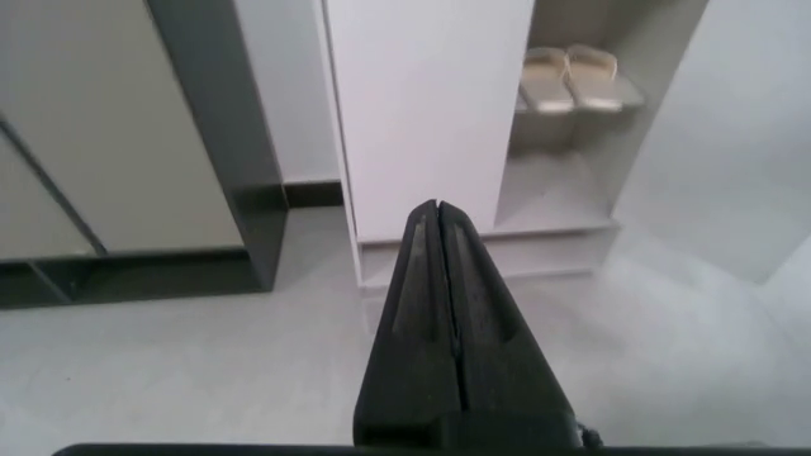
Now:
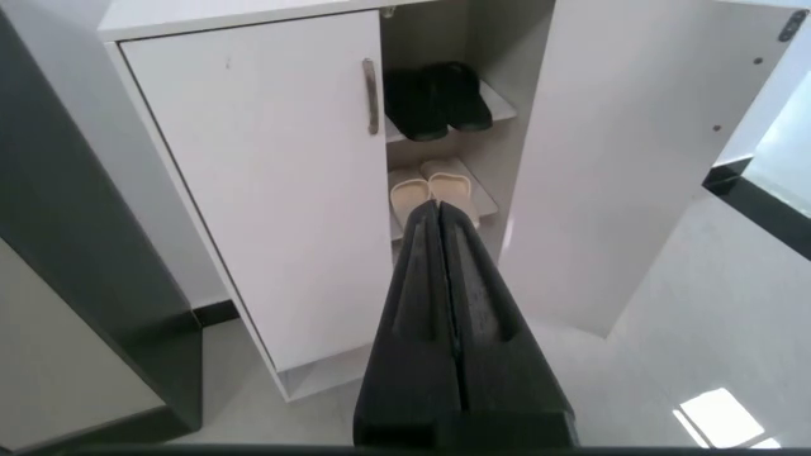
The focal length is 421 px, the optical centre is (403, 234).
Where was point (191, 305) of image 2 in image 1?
[284, 180]
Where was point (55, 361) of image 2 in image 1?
[155, 145]
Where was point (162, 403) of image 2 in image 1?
[241, 243]
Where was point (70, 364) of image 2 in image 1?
[168, 154]
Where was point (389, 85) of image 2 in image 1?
out of view
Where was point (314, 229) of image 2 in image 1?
[442, 36]
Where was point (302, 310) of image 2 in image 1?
[402, 159]
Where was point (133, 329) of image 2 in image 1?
[230, 149]
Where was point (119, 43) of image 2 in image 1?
out of view
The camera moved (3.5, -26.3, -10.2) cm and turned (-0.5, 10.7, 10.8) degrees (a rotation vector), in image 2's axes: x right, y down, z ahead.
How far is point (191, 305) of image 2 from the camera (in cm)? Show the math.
In image 1: (284, 180)
Lens distortion: small
Corrected for the turn = (284, 180) rotated by (0.5, -10.7, -10.8) degrees = (184, 205)
Shift in y = 205 − 305 = -100 px
Pixels from centre = 205 − 234 = -29 px
Depth = (focal length × move down − pixels from centre × move ahead) / shift = (421 × (-26.3) − (-29) × (-10.2)) / (-100) = (-11072.3 − 295.8) / (-100) = -11368.1 / (-100) = 113.7 cm
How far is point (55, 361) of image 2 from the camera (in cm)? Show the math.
In image 1: (155, 145)
Lens distortion: small
Corrected for the turn = (155, 145) rotated by (0.5, -10.7, -10.8) degrees = (19, 191)
Shift in y = 191 − 361 = -170 px
Pixels from centre = 191 − 234 = -43 px
Depth = (focal length × move down − pixels from centre × move ahead) / shift = (421 × (-26.3) − (-43) × (-10.2)) / (-170) = (-11072.3 − 438.6) / (-170) = -11510.9 / (-170) = 67.7 cm
